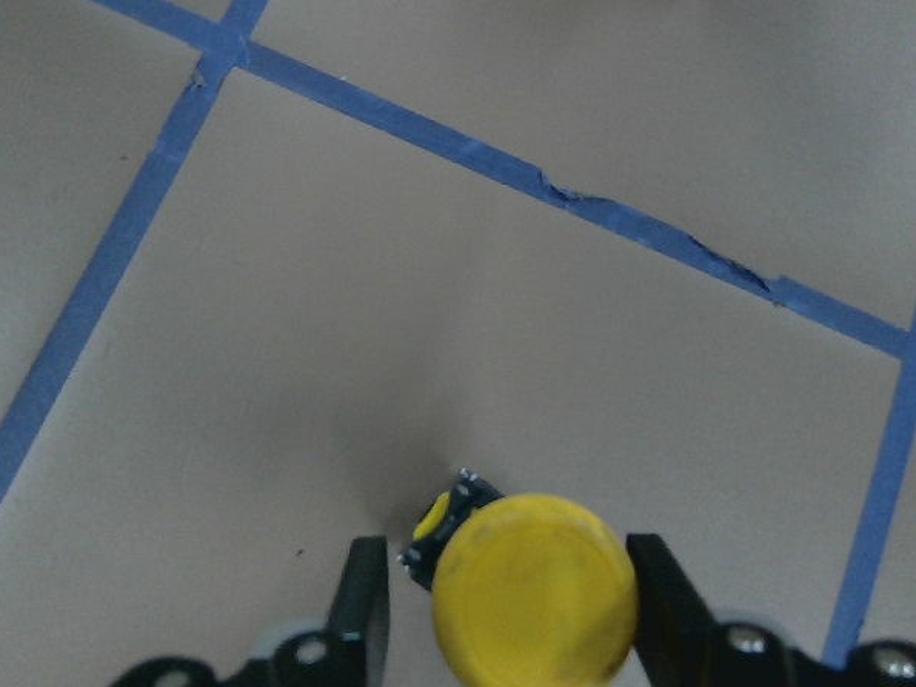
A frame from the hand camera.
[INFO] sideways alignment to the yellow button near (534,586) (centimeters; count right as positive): 0.4
